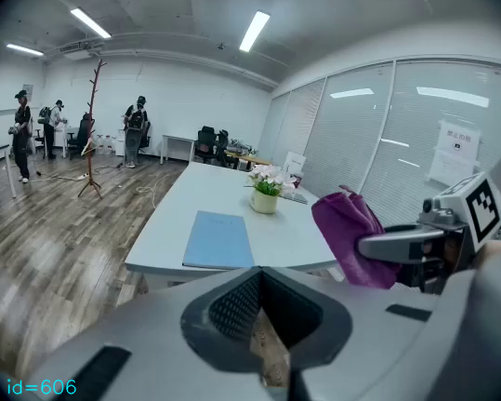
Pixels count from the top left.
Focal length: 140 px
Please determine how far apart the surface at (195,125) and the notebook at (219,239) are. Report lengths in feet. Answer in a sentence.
From the surface at (195,125) to the notebook at (219,239) it is 14 ft.

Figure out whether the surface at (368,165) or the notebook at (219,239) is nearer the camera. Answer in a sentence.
Of the notebook at (219,239) and the surface at (368,165), the camera is closer to the notebook at (219,239).

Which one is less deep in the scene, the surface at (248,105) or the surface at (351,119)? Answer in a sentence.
Between the surface at (248,105) and the surface at (351,119), the one more in the foreground is the surface at (351,119).

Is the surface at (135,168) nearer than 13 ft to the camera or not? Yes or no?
yes

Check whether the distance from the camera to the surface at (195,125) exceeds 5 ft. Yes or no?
yes

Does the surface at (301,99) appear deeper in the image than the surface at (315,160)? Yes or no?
yes

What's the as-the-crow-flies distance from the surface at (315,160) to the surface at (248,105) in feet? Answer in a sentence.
A straight line from the surface at (315,160) to the surface at (248,105) would be 10 ft long.

